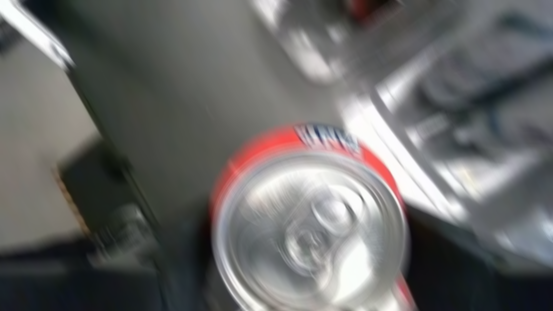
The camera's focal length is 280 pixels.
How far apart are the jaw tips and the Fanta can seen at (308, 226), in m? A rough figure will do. 0.03
